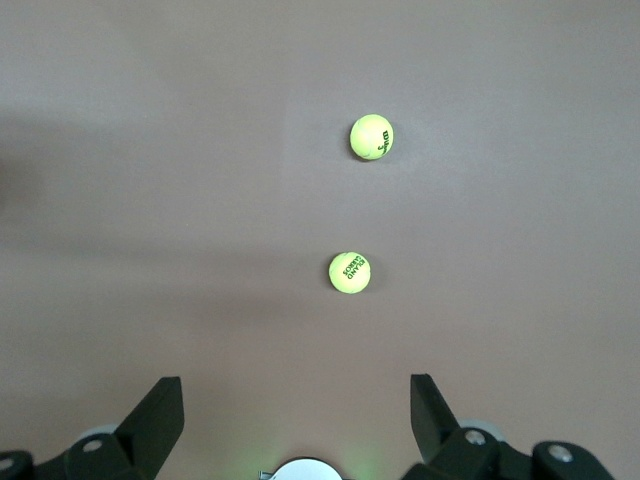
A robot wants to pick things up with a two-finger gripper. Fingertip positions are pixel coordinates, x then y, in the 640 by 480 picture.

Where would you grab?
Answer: [[324, 277], [374, 264]]

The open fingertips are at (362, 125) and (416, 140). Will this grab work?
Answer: No

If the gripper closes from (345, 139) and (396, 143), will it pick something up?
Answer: Yes

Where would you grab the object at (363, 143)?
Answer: [[351, 118], [390, 157]]

